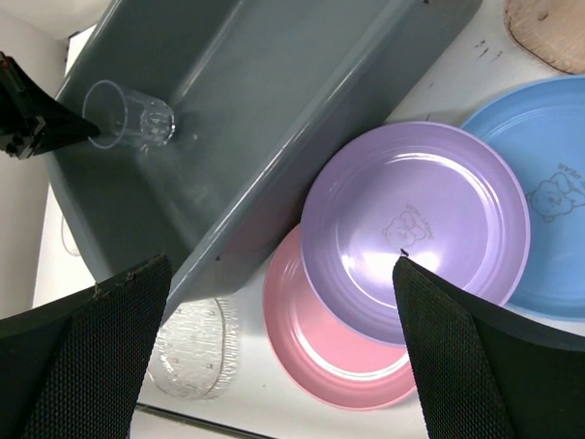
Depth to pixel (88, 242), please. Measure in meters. Close to 0.413 meters.
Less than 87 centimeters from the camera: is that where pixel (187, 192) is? Yes.
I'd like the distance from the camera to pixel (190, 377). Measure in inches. That's 19.6 inches.
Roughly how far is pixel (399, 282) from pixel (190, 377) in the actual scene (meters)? Straight line: 0.436 meters.
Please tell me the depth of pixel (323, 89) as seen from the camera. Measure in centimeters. Close to 29.2 centimeters.
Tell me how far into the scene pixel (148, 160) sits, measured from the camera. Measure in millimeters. Around 607 millimeters.
